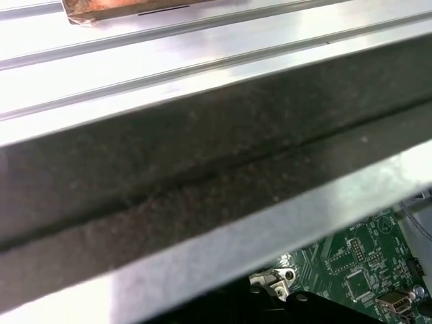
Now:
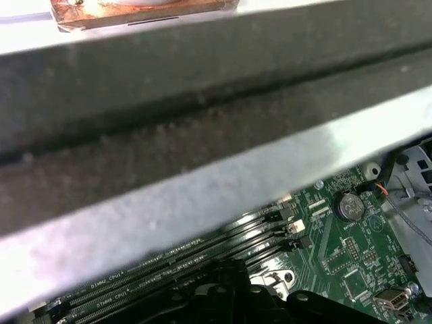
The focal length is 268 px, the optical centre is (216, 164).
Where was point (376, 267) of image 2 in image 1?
[381, 269]
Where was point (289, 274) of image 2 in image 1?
[291, 272]
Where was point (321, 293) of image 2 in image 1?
[322, 293]
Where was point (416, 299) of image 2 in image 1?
[421, 302]
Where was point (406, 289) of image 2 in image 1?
[410, 293]
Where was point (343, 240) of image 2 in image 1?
[349, 241]
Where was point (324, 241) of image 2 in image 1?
[328, 241]
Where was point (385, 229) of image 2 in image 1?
[394, 231]
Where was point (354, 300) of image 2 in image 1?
[355, 300]
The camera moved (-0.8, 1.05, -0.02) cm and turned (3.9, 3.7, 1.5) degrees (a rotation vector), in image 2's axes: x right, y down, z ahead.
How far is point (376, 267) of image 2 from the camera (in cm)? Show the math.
Same point in image 1: (381, 269)
Lens distortion: small
Corrected for the turn = (381, 269) rotated by (-3.9, -3.7, -1.5) degrees = (365, 282)
Parallax in y = 282 - 267 = 15 px
Pixels from centre = 282 - 164 = 118 px
Depth = (focal length * move down - pixels from centre * move ahead) / parallax = (268 * 1.05 - 118 * (-0.02)) / 15 = (281.4 - (-2.36)) / 15 = 283.76 / 15 = 18.9 cm
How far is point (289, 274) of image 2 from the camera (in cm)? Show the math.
Same point in image 1: (291, 272)
Lens distortion: small
Corrected for the turn = (291, 272) rotated by (-3.9, -3.7, -1.5) degrees = (278, 290)
Parallax in y = 290 - 274 = 16 px
Pixels from centre = 290 - 164 = 126 px
Depth = (focal length * move down - pixels from centre * move ahead) / parallax = (268 * 1.05 - 126 * (-0.02)) / 16 = (281.4 - (-2.52)) / 16 = 283.92 / 16 = 17.7 cm
